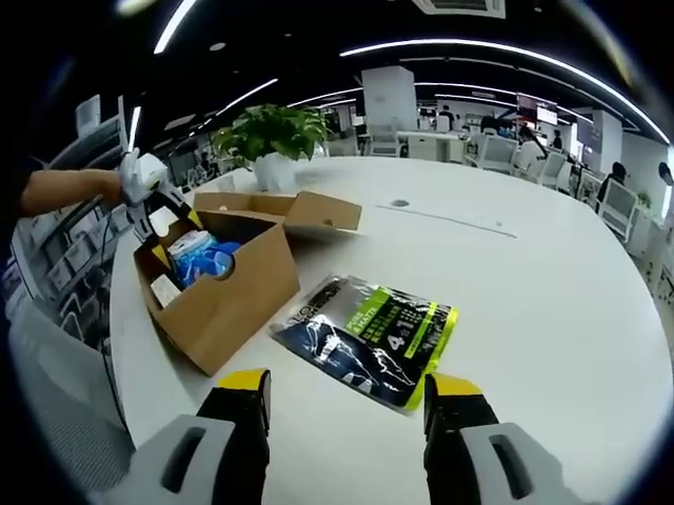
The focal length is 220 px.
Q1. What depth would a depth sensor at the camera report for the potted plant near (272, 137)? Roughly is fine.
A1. 550 mm

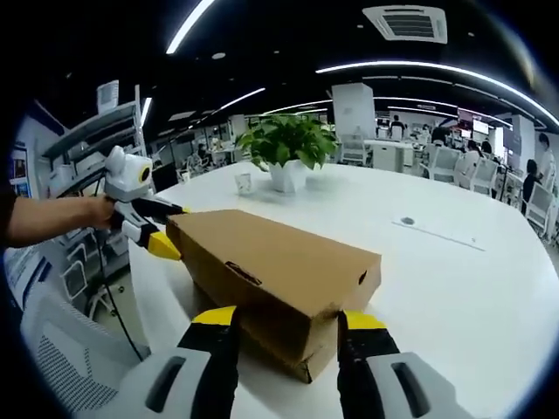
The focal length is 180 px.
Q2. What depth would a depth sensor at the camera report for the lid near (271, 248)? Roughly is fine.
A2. 153 mm

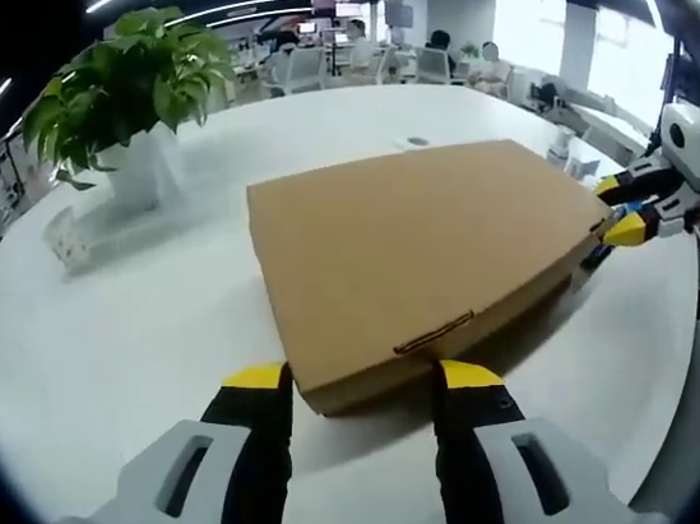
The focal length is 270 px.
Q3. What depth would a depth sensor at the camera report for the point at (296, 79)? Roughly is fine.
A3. 2044 mm

